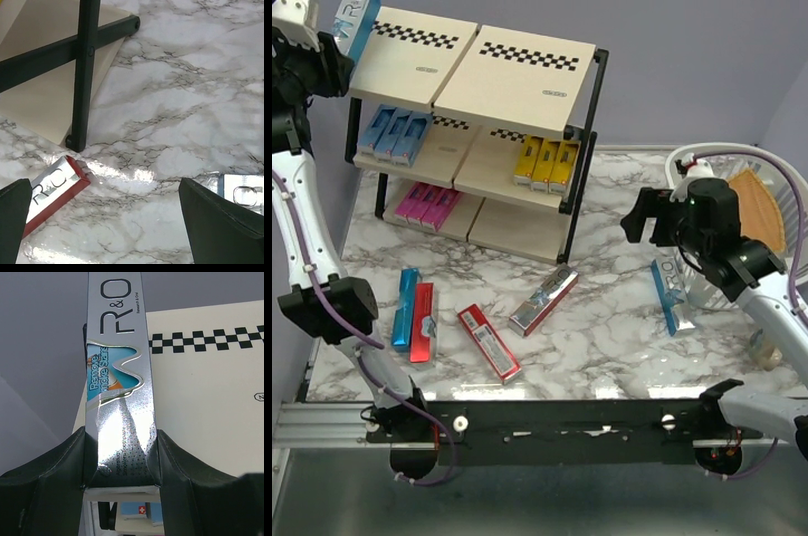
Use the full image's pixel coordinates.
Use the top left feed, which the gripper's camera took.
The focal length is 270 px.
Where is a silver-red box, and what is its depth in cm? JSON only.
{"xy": [55, 189], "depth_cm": 38.6}
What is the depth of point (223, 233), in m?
0.09
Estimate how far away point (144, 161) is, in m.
0.40
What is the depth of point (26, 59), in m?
0.27
